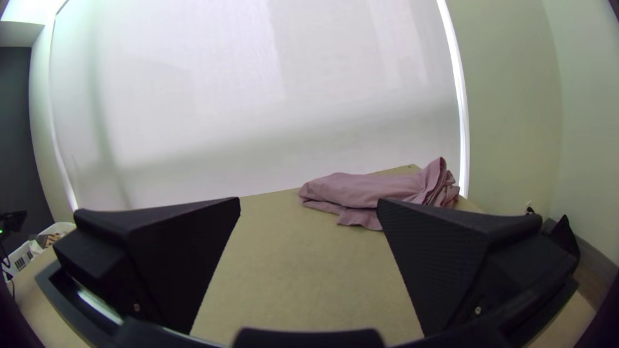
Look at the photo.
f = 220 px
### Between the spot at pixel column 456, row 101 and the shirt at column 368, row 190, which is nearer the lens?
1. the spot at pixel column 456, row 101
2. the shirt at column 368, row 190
2

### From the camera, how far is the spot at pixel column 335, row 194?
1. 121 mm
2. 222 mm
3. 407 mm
3

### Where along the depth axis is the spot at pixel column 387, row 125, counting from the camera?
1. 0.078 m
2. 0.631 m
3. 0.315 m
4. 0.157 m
2

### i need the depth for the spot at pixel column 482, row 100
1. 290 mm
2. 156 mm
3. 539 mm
3

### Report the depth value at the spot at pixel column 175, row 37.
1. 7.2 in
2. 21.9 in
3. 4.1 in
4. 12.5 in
2

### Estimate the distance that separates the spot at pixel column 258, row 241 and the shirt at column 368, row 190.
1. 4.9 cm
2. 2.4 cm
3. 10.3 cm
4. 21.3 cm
4

